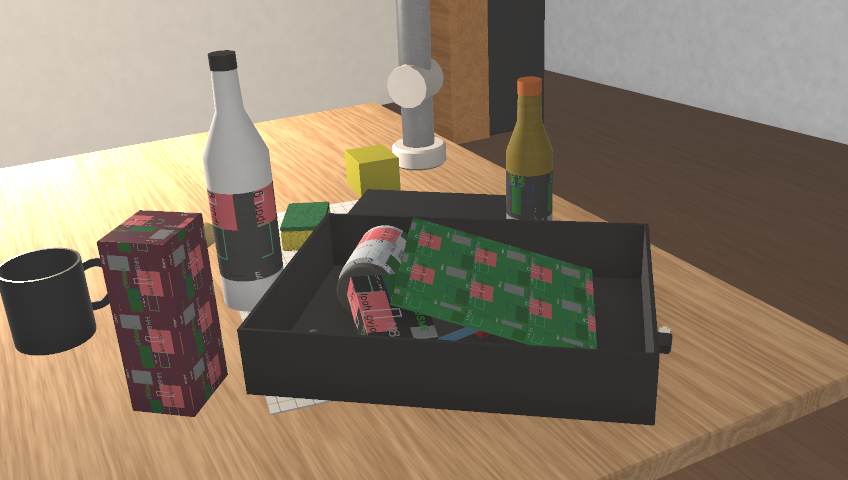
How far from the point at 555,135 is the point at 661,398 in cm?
352.2

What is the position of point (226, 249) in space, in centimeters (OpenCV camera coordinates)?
(-23.0, 1.1, 102.4)

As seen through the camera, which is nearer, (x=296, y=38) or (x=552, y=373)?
(x=552, y=373)

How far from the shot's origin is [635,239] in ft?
3.46

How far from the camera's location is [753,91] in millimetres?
4303

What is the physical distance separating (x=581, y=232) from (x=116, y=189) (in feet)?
2.69

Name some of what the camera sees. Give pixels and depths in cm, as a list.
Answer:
- box (164, 311): 81.5 cm

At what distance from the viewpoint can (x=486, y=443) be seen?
0.80 meters

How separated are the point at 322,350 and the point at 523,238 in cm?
33.9

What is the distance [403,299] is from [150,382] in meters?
0.26

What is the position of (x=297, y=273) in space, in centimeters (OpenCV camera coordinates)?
(-14.6, 3.9, 101.2)

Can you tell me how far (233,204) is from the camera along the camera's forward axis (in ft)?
3.27

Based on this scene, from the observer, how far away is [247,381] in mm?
883

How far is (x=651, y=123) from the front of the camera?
4.39 metres

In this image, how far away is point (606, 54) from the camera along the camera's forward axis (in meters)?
5.06

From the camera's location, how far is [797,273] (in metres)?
2.84

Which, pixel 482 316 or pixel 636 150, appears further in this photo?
pixel 636 150

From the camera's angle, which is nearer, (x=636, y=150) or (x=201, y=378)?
(x=201, y=378)
